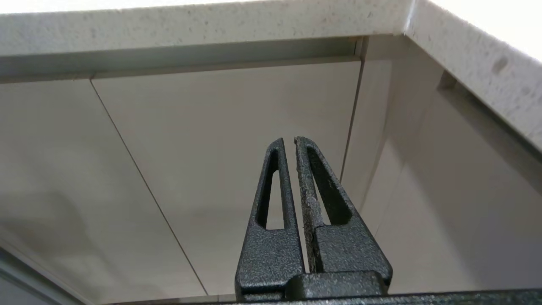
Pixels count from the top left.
Which has the lower depth value, the point at (x=156, y=12) or the point at (x=440, y=237)?
The point at (x=156, y=12).
Distance between the point at (x=156, y=12) and the point at (x=421, y=110) please
A rough figure will do.
Approx. 275 mm.
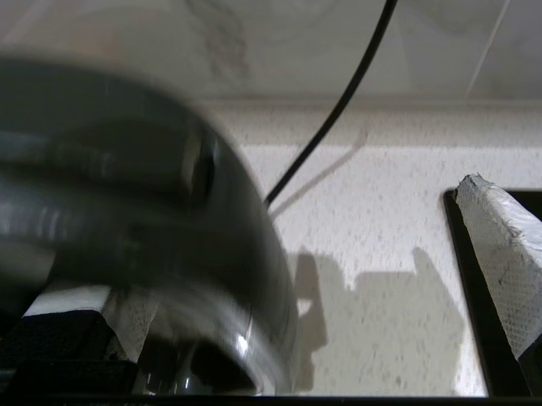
Which has the lower depth value, the point at (x=331, y=179) or the point at (x=467, y=373)?
The point at (x=467, y=373).
Distance between the point at (x=442, y=89) and the point at (x=319, y=84) please
A rough figure will do.
Approx. 99 mm.
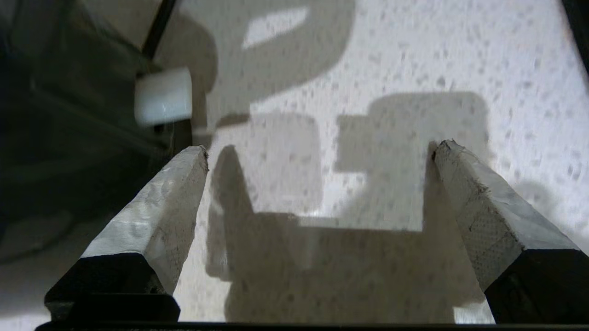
Which has the lower depth value, the point at (x=494, y=219) or the point at (x=396, y=61)?
The point at (x=494, y=219).
Distance between the point at (x=453, y=267) and the point at (x=494, y=219) please
A rough figure will do.
Approx. 50 mm.
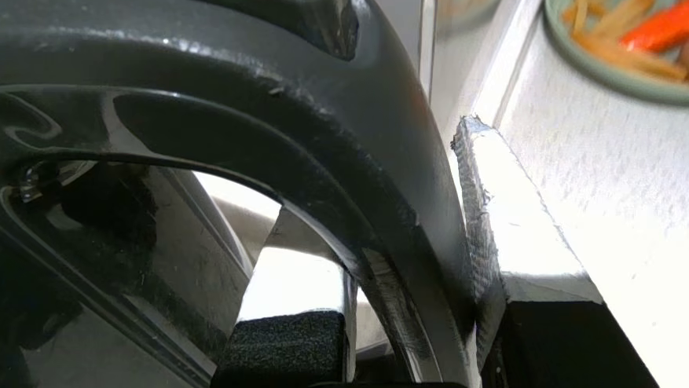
Which has the lower depth value, the point at (x=580, y=139) or the point at (x=531, y=38)?
The point at (x=580, y=139).
Distance between the point at (x=580, y=139) and the point at (x=605, y=19) please
A rough figure will do.
Approx. 126 mm.
